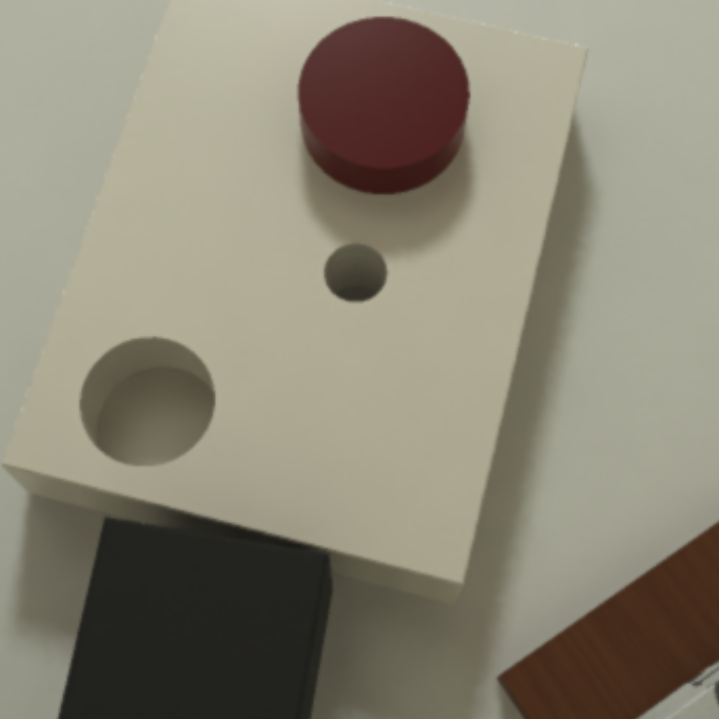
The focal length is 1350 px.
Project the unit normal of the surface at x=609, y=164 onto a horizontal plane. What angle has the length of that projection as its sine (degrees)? About 0°.
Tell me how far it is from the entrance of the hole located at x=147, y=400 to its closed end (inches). About 1 inch.
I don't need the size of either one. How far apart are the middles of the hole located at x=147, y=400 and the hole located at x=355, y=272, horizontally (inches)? About 2 inches.
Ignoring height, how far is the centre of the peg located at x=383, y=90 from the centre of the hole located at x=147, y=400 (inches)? About 4 inches.
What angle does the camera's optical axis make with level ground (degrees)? About 71°.
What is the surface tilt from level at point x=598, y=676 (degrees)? About 0°.
